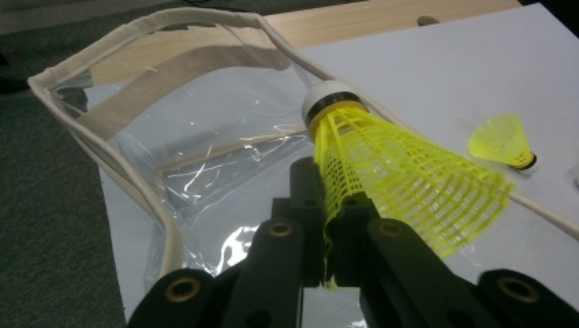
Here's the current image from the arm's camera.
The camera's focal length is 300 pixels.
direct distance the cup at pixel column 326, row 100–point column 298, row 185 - Not in frame.
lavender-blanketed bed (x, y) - Not in the image.
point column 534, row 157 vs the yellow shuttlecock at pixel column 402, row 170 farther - Point column 534, row 157.
